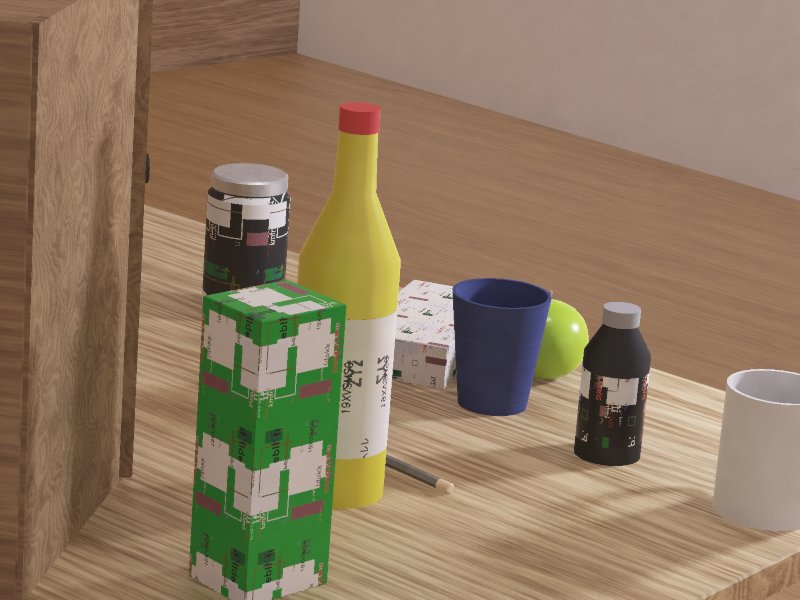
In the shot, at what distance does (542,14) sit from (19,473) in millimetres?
4069

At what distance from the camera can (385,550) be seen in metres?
1.840

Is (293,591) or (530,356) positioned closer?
(293,591)

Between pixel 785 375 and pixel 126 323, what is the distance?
1.677 feet

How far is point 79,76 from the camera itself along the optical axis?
5.547ft

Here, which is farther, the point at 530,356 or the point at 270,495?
the point at 530,356

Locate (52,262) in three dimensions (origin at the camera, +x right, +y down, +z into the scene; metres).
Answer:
(-0.230, -0.025, 1.682)

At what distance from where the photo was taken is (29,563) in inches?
67.57

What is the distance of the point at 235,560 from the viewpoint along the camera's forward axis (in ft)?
5.668

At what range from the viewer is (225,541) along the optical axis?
1.733m

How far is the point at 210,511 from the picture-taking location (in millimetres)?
1740

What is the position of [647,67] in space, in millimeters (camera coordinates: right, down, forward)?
(532, -500, 5453)

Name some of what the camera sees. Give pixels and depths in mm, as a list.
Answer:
- box (266,440): 1698 mm
- cup (497,342): 2097 mm

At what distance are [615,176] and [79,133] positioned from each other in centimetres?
366.3

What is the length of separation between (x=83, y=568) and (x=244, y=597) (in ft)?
0.408

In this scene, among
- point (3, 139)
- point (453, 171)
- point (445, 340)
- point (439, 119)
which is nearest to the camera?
point (3, 139)

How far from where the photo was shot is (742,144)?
17.415 ft

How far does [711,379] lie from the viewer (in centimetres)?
410.8
